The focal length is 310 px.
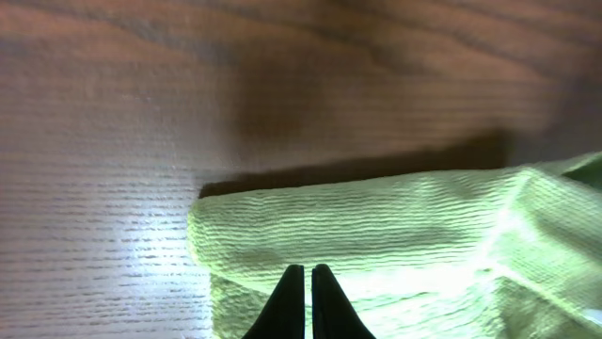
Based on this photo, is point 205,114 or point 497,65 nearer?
point 205,114

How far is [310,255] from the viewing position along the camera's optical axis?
13.3 cm

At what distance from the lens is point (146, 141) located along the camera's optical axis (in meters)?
0.133

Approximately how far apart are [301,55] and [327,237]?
0.083m

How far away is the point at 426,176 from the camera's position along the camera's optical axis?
144mm

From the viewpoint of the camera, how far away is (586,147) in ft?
0.575

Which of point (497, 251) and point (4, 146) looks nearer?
point (4, 146)

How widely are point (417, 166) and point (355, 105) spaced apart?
0.152 feet

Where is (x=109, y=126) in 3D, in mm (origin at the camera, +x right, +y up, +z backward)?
(-83, 19, -129)

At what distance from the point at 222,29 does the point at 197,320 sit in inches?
5.46

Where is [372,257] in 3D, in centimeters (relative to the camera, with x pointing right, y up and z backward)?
(3.0, -3.8, -13.5)

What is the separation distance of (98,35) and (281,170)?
0.094 metres

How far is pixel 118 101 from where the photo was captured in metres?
0.128

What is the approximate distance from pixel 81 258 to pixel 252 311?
0.081 metres

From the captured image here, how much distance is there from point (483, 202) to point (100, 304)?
0.605ft

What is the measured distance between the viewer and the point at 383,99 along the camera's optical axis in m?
0.149

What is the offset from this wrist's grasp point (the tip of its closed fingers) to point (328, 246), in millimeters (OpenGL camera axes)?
(12, 0, -39)

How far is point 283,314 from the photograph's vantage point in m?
0.064

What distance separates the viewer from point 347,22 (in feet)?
0.456

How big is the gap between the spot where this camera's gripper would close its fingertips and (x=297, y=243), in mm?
38

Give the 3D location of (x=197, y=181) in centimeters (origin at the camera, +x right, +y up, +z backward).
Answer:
(-4.9, -0.5, -14.0)

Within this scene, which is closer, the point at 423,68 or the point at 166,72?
the point at 166,72

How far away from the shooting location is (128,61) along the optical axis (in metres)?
0.126

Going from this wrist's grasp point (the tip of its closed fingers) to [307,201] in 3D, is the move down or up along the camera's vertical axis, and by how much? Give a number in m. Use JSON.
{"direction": "up", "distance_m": 0.019}

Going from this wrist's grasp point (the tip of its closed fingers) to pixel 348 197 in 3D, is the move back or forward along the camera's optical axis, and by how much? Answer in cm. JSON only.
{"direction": "forward", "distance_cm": 4.5}
